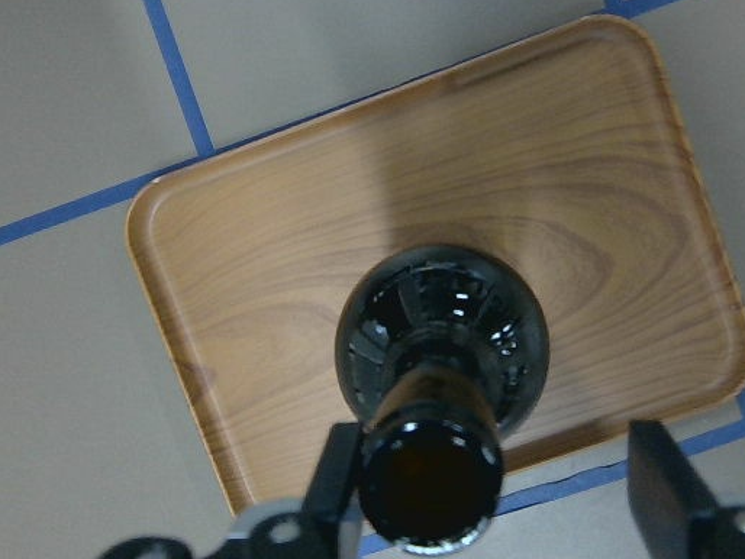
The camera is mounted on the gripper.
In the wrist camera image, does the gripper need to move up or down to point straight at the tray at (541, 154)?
Up, in its own frame.

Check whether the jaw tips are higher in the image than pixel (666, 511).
Yes.

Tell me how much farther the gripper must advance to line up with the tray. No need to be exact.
Roughly 22 cm.

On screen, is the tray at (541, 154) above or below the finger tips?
The tray at (541, 154) appears above the finger tips in the photo.

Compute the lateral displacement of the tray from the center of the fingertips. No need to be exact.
That's 4 cm to the right.

